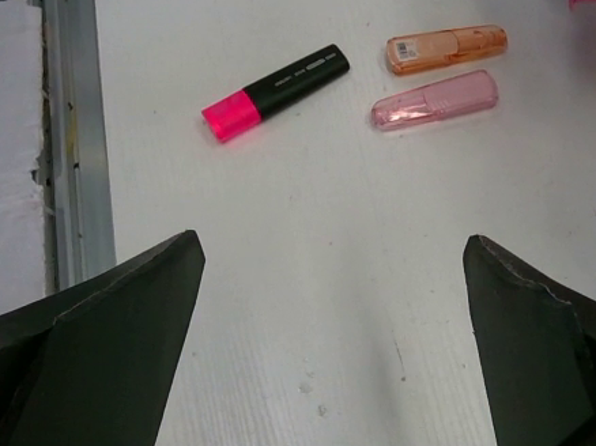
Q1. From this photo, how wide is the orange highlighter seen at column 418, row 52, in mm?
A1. 24 mm

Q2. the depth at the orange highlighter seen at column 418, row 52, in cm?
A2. 36.6 cm

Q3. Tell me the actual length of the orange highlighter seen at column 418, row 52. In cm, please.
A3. 8.4 cm

